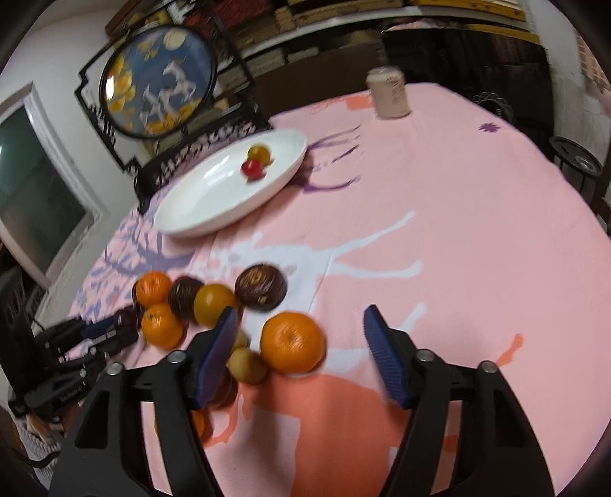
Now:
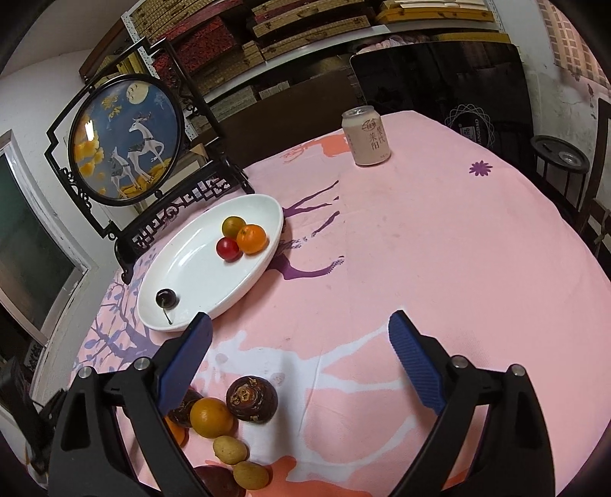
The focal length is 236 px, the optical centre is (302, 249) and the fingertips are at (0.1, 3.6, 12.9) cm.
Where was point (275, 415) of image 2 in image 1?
[283, 302]
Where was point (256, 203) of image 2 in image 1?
[281, 137]
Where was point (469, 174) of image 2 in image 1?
[478, 131]
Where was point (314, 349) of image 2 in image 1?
[327, 243]
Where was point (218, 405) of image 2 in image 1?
[226, 290]
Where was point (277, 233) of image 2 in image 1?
[299, 155]
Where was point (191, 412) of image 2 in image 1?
[196, 298]
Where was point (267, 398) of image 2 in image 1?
[278, 284]
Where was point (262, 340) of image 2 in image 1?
[278, 239]
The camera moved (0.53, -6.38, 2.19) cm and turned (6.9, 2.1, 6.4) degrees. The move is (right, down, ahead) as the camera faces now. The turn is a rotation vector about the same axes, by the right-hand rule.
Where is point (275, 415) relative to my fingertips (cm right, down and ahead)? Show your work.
Same point in image 1: (283, 302)
Lens distortion: too large to triangulate
Depth: about 14.6 cm
Right of the camera: about -2.1 cm
Down from the camera: about 12.6 cm
From the fingertips = (right, down, depth) - fingertips = (-2.1, 12.6, 14.6) - (0.1, 3.6, 12.9) = (-2.2, 9.0, 1.7) cm
Between the fingers? no
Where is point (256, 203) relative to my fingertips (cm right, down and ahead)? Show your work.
Same point in image 1: (281, 137)
Lens distortion: too large to triangulate
Depth: about 35.6 cm
Right of the camera: about -7.0 cm
Down from the camera: about -7.1 cm
From the fingertips = (right, down, depth) - fingertips = (-7.0, -7.1, 35.6) - (0.1, 3.6, 12.9) = (-7.1, -10.7, 22.7) cm
Between the fingers? no
